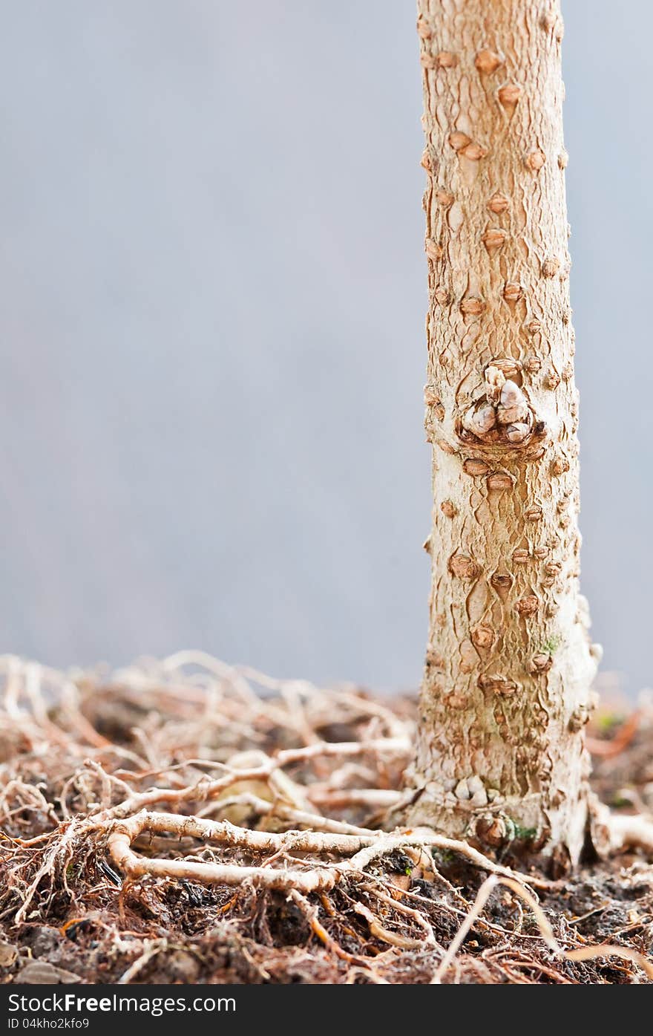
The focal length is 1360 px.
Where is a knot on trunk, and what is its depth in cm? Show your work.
Pixel: (501, 414)
Edge pixels: (493, 362), (508, 446)
Size in the image = sqrt((508 - 493)^2 + (446 - 362)^2) = 85 px
Actual size: about 1.5 cm
Depth = focal length * actual size / size in the image = 1360 * 1.5 / 85 = 24.0 cm
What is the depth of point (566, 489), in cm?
25.4
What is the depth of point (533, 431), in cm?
24.2
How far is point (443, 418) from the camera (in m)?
0.249
